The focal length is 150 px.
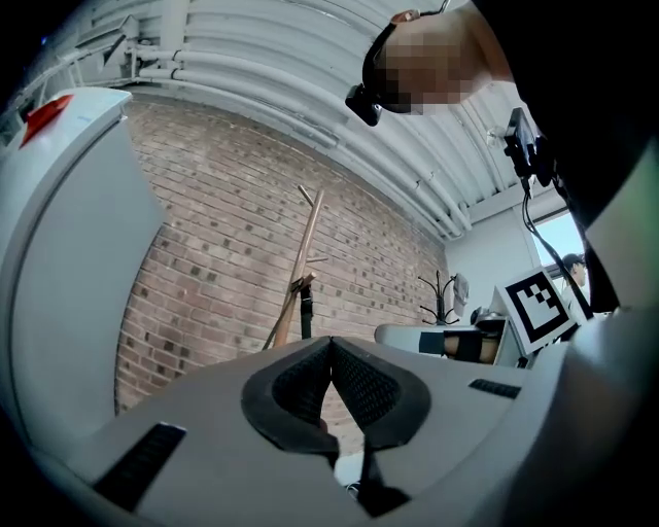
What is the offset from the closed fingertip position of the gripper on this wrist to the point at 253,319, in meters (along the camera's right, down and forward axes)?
(-0.343, 0.200, 0.522)

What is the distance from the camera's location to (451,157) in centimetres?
119.2

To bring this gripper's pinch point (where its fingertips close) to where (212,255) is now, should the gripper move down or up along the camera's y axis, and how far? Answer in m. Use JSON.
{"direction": "up", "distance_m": 0.086}

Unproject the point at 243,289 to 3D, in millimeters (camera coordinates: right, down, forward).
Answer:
(-384, 121, 643)

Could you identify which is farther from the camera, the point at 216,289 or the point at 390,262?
the point at 390,262

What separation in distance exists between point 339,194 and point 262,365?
1204 millimetres

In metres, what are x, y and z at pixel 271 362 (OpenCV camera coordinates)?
(-0.029, 0.051, 0.069)

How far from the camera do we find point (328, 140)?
1.029m

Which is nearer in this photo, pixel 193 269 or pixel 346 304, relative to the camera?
pixel 193 269

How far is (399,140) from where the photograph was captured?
1.198m

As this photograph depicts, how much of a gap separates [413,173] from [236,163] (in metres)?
1.421

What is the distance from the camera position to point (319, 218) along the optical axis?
959 mm

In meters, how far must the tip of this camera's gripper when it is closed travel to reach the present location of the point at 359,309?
0.874

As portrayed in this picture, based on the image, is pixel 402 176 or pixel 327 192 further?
pixel 402 176

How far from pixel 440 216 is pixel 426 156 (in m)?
0.655

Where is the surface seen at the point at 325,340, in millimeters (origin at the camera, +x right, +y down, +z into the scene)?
(-2, 54, 101)

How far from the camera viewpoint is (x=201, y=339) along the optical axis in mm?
498

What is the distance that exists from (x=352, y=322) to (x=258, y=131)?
1511mm

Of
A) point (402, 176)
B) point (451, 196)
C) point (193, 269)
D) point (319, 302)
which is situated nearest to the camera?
point (193, 269)

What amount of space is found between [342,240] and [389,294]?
0.539 metres

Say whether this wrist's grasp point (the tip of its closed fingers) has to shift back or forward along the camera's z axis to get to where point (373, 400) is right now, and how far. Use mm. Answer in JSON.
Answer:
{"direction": "back", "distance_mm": 48}

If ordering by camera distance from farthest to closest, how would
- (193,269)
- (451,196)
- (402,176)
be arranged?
(451,196) → (402,176) → (193,269)

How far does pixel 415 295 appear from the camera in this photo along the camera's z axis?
1265mm

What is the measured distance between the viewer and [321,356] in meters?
0.093

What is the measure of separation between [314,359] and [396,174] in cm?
149.0

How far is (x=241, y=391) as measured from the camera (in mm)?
45

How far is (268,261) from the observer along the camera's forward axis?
2.406 feet
